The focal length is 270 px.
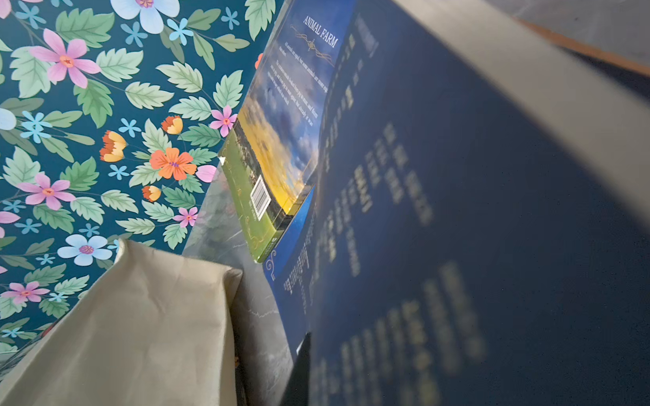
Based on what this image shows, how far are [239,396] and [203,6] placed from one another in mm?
485

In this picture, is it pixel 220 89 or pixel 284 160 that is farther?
pixel 220 89

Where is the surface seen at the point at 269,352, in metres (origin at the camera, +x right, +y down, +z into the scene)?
(-0.056, 0.141, 0.275)

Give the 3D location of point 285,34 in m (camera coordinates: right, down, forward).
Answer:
(-0.031, -0.125, 0.205)

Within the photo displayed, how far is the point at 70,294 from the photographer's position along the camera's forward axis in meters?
0.63

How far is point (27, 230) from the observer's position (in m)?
0.50

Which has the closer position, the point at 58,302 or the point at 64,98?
the point at 64,98

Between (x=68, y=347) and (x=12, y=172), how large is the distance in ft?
1.36

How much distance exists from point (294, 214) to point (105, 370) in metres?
0.20

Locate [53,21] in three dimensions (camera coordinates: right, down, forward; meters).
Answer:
(-0.360, -0.224, 0.341)

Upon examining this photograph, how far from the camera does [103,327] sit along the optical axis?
0.23m

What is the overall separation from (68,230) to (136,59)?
14.46 inches

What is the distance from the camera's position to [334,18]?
0.547 feet

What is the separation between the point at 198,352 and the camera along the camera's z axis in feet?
0.84

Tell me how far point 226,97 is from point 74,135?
0.25 m

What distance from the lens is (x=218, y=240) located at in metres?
0.45

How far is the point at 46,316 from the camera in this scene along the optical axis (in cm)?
63.9

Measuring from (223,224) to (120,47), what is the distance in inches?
11.32

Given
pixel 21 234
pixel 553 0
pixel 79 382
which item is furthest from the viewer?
pixel 21 234

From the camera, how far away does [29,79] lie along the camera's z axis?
0.37 meters

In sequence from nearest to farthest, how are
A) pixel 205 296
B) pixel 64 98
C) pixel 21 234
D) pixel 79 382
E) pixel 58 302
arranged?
pixel 79 382
pixel 205 296
pixel 64 98
pixel 21 234
pixel 58 302

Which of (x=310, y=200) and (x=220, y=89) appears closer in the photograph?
(x=310, y=200)

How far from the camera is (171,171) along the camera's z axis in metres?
0.54
